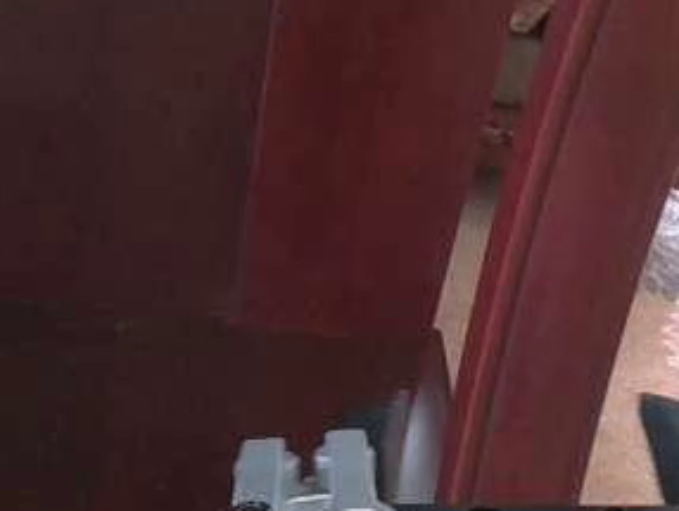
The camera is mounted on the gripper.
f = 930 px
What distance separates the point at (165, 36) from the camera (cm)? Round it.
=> Roughly 71 centimeters.
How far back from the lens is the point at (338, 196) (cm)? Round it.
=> Roughly 78 centimeters.
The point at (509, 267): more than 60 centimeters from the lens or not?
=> No.
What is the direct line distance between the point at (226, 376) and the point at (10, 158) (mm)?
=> Roughly 239 millimeters.
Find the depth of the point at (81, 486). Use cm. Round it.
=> Roughly 68 centimeters.
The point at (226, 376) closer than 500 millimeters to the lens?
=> No.
